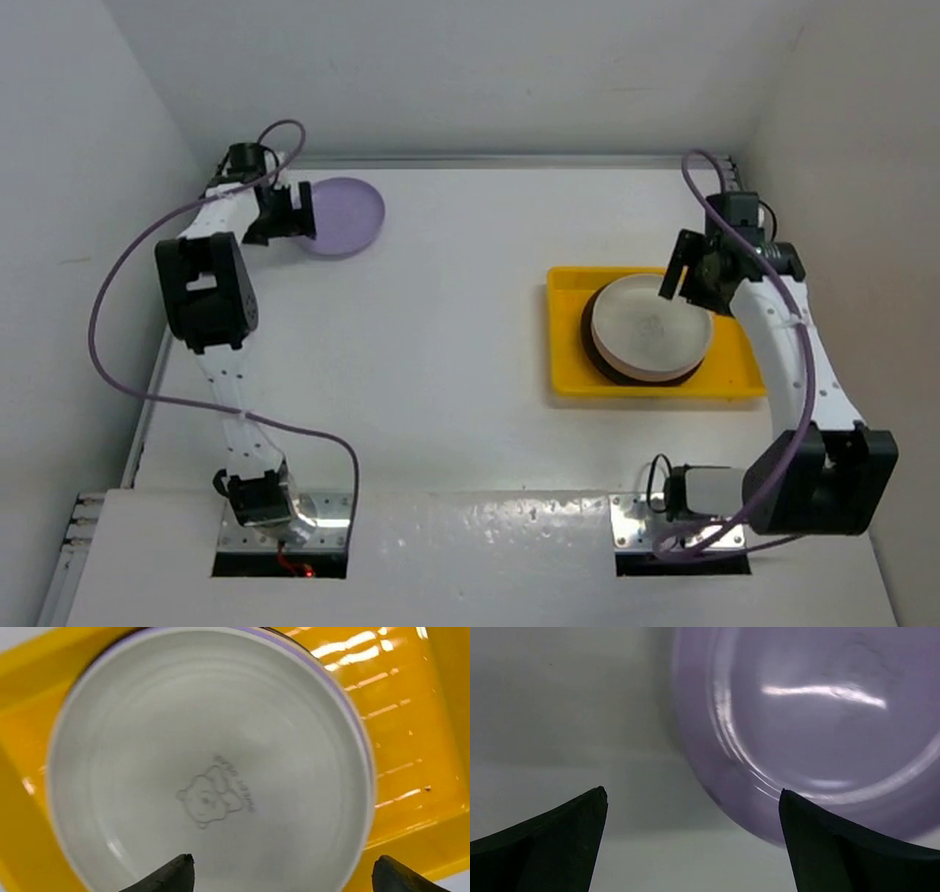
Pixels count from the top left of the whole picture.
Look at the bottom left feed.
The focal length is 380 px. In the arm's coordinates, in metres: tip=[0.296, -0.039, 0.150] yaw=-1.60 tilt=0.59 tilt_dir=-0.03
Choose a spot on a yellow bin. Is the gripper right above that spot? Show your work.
Yellow bin: pixel (454, 717)
Where the gripper would land: (283, 805)
Offset right in the image ≈ 0.132 m
Offset up in the image ≈ 0.051 m
Image right, in the arm's axes = (cos(yaw), sin(yaw)) = (cos(-1.60), sin(-1.60)) = (-0.029, -1.000)
Image up, in the arm's axes = (-sin(yaw), cos(yaw)) = (1.000, -0.029)
Move = offset right × image right + offset up × image up = 0.132 × (-0.029, -1.000) + 0.051 × (1.000, -0.029) = (0.047, -0.133) m
Target = tip + move = (0.296, -0.039) + (0.047, -0.133) = (0.343, -0.172) m
Length of the move = √(0.047² + (-0.133)²) = 0.141 m
Lined up (within 0.02 m)? 0.141 ≥ 0.02, so no
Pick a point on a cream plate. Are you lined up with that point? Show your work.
Cream plate: pixel (207, 774)
Where the gripper would land: (283, 805)
Offset right in the image ≈ -0.048 m
Offset up in the image ≈ 0.019 m
Image right, in the arm's axes = (cos(yaw), sin(yaw)) = (cos(-1.60), sin(-1.60)) = (-0.029, -1.000)
Image up, in the arm's axes = (-sin(yaw), cos(yaw)) = (1.000, -0.029)
Move = offset right × image right + offset up × image up = -0.048 × (-0.029, -1.000) + 0.019 × (1.000, -0.029) = (0.020, 0.047) m
Target = tip + move = (0.296, -0.039) + (0.020, 0.047) = (0.316, 0.008) m
Length of the move = √(0.020² + 0.047²) = 0.051 m
Lined up (within 0.02 m)? 0.051 ≥ 0.02, so no
